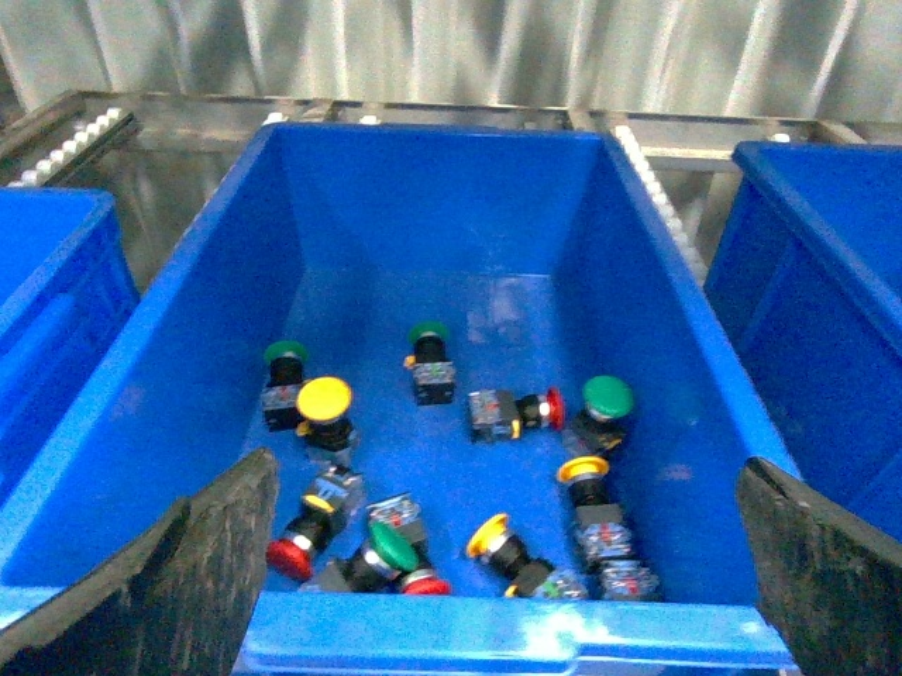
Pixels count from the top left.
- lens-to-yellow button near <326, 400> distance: 16.8 inches
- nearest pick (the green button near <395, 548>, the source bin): the source bin
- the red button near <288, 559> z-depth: 13.7 inches
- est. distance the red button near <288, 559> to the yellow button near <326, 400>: 4.8 inches
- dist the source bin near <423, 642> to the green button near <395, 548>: 5.8 inches
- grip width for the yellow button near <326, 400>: 1.6 inches
